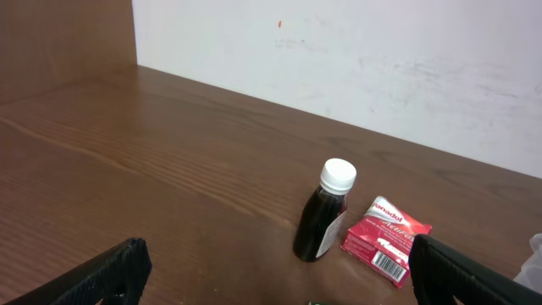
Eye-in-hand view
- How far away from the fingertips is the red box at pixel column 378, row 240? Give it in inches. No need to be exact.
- 9 inches
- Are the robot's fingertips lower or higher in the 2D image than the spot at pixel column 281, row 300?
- higher
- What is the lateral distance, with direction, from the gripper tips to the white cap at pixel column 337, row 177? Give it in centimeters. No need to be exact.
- 6 centimeters to the right
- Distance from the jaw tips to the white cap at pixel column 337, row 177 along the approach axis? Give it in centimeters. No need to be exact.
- 13 centimeters
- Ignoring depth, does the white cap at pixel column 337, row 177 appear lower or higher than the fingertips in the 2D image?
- higher
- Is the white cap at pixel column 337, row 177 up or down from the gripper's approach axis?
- down
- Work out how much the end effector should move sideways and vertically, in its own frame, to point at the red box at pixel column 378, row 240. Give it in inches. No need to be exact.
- 4 inches to the right; 5 inches down
